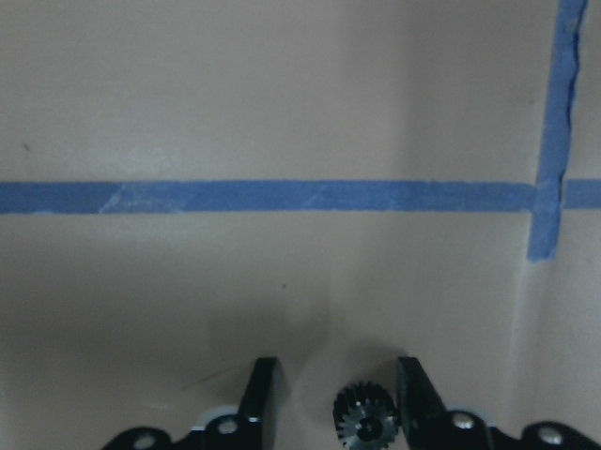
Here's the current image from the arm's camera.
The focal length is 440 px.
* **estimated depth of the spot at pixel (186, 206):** 137 millimeters
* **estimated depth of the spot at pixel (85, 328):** 144 millimeters
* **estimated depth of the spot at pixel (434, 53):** 131 millimeters
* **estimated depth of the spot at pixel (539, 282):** 151 millimeters
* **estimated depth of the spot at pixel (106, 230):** 137 millimeters
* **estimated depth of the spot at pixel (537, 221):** 145 millimeters
